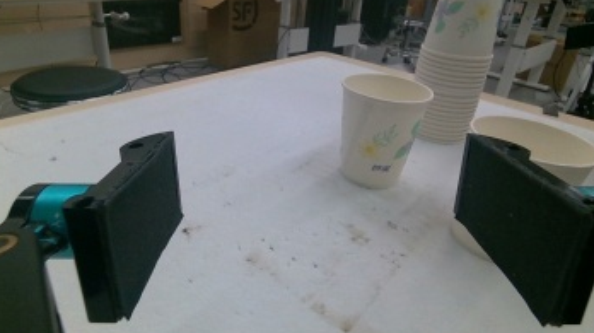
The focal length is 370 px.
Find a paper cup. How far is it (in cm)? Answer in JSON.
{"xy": [465, 19], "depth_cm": 35.0}
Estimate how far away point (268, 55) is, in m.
2.694
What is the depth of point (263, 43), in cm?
263.8
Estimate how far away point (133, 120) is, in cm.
39.3
